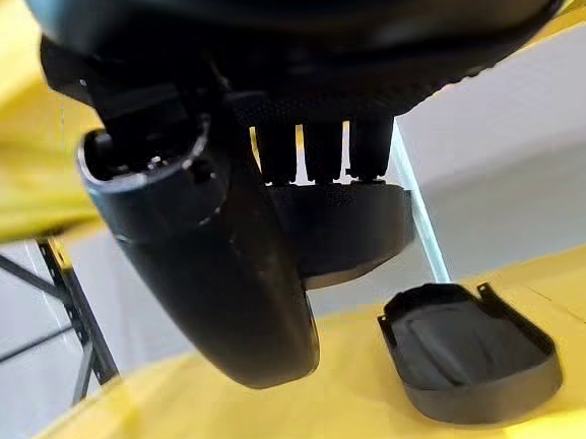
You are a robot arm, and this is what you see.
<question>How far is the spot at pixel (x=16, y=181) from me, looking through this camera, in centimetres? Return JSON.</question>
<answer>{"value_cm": 32.6}</answer>
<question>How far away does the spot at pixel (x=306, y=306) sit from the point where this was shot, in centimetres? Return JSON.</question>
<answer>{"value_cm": 8.4}</answer>
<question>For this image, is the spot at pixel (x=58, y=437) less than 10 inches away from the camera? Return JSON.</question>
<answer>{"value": false}</answer>
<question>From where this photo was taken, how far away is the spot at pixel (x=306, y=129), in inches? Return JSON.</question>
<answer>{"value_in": 4.3}</answer>
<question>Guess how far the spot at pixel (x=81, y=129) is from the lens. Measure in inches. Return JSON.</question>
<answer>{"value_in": 9.8}</answer>
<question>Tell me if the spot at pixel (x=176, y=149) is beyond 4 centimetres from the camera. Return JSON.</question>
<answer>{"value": true}</answer>
